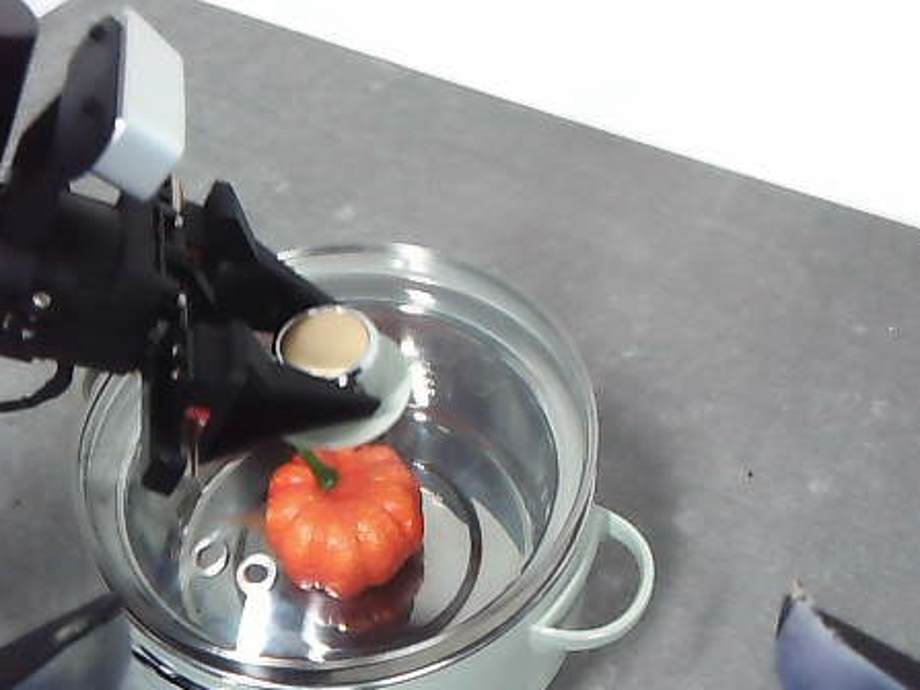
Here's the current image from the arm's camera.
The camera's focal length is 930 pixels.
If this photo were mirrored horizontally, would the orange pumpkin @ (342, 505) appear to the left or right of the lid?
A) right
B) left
A
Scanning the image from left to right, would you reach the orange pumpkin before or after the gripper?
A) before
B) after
A
